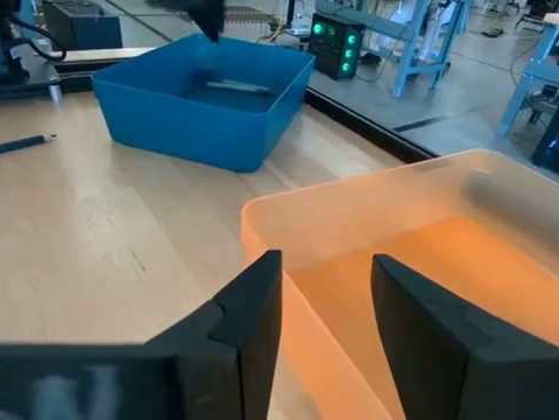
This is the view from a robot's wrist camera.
[request] What lateral correction lines the TCP up with the orange bin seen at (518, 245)? (in cm)
[reply] right 19.7 cm
[request] The orange bin: how far in front of the fingers, along the direction the hand points? (in cm)
[reply] 21.1 cm
